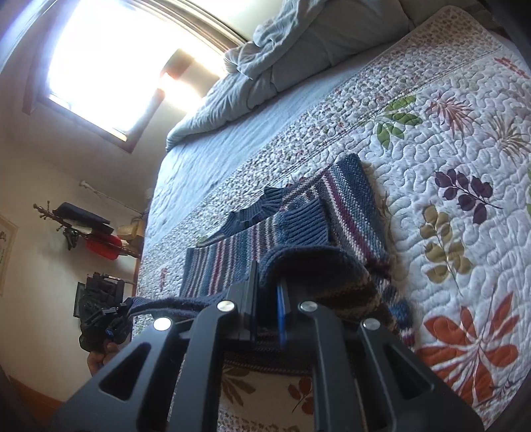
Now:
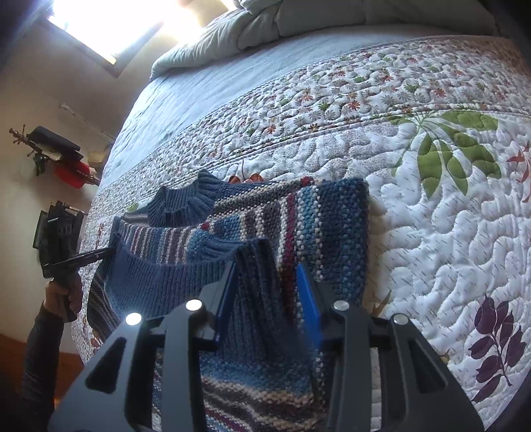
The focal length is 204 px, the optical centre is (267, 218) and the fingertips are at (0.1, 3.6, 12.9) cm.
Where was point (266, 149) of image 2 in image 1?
[302, 163]
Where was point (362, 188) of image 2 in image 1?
[355, 156]
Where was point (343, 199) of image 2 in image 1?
[349, 163]
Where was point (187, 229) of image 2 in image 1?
[270, 217]
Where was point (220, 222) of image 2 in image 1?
[291, 204]
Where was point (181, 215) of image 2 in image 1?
[258, 218]
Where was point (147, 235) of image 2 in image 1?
[233, 240]
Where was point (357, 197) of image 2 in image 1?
[354, 160]
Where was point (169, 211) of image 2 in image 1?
[246, 220]
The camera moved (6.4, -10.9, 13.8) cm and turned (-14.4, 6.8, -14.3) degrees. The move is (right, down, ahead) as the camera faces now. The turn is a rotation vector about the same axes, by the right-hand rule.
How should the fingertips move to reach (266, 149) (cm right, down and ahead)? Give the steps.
Same point in image 1: (302, 163)
Lens distortion: small
With the camera's turn undone = (302, 163) rotated by (14.4, -6.8, 14.3) degrees = (300, 113)
Parallax in y = 113 - 149 = -36 px
Pixels from centre = 113 - 218 = -105 px
Depth = (focal length * move down - pixels from centre * move ahead) / parallax = (204 * (-10.9) - (-105) * 13.8) / (-36) = (-2223.6 - (-1449)) / (-36) = -774.6 / (-36) = 21.5 cm
Right of the camera: about -0.1 cm
Down from the camera: about -7.5 cm
Offset = (right, down, depth) - fingertips = (-0.1, -7.5, 21.5) - (0.1, 3.6, 12.9) = (-0.2, -11.1, 8.6) cm
Is that point where the fingertips would close? no
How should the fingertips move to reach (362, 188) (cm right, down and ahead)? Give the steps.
Same point in image 1: (355, 156)
Lens distortion: too large to triangulate
Estimated depth: about 12.6 cm
Right of the camera: about 6.4 cm
Down from the camera: about -2.0 cm
Offset = (right, down, depth) - fingertips = (6.4, -2.0, 12.6) - (0.1, 3.6, 12.9) = (6.3, -5.6, -0.3) cm
Is that point where the fingertips would close? no
